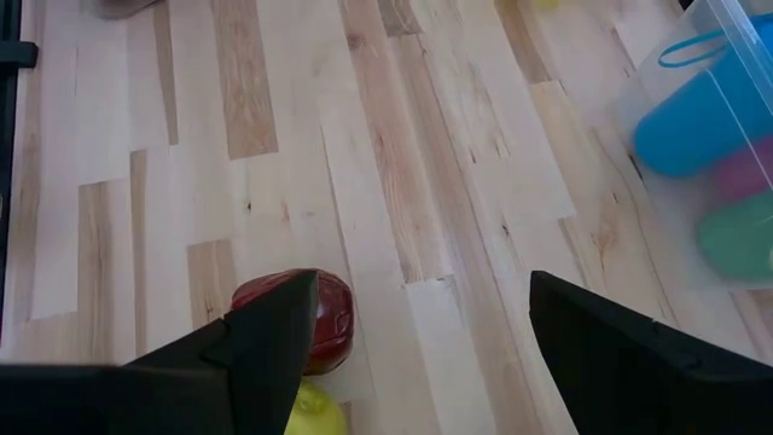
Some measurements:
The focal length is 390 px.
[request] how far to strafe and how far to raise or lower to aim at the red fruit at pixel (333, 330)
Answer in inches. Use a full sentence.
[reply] You point straight at the red fruit at pixel (333, 330) after moving 1.8 inches left and 4.1 inches down.
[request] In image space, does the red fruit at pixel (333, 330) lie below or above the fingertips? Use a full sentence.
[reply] In the picture, the red fruit at pixel (333, 330) is below the fingertips.
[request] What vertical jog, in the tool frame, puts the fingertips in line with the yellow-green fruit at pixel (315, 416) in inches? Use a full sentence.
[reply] In the end effector frame, the vertical misalignment between the approach axis and the yellow-green fruit at pixel (315, 416) is 6.0 inches down.
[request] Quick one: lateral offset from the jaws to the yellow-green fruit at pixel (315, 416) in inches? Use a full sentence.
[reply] Seen from the wrist camera, the yellow-green fruit at pixel (315, 416) is offset from the fingertips by 2.2 inches left.
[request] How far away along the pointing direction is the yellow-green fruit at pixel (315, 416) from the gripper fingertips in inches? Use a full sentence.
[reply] The remaining forward travel before the fingers are even with the yellow-green fruit at pixel (315, 416) is 3.8 inches.
